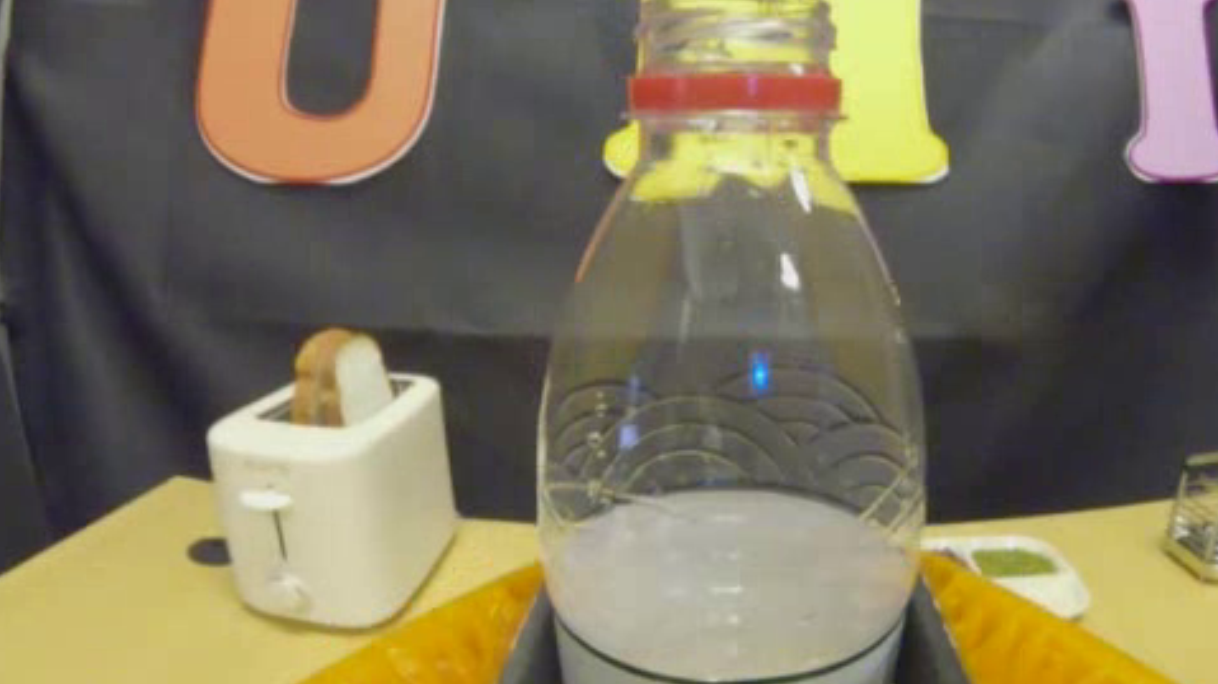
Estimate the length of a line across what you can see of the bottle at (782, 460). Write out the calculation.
Actual size ≈ 5.3 cm
Edge pixels: (540, 460), (921, 460)
Size in the image = 921 - 540 = 381 px
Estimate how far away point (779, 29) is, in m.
0.105
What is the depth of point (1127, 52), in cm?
84.4
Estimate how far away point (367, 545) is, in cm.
48.8
